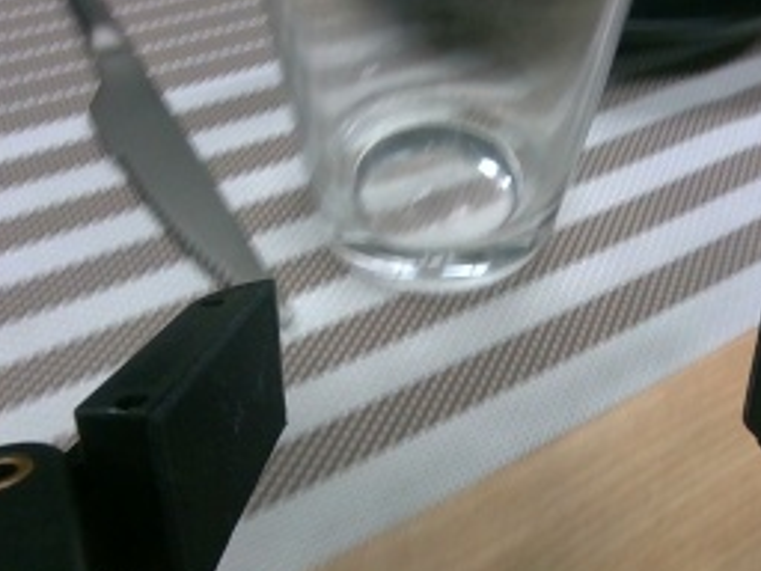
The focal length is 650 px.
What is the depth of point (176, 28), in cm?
21.6
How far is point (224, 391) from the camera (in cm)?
7.9
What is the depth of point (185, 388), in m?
0.07
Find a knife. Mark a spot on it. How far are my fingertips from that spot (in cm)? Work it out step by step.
Where the fingertips would meet: at (512, 346), depth ≈ 11.4 cm
Knife: at (144, 141), depth ≈ 18.2 cm
Forward = object depth - fingertip depth = 18.2 - 11.4 = 6.8 cm
Right of the fingertips ≈ -9.9 cm
Down from the fingertips ≈ -5.4 cm
Distance = √(forward² + right² + down²) = √(6.8² + (-9.9)² + (-5.4)²) = 13.2 cm
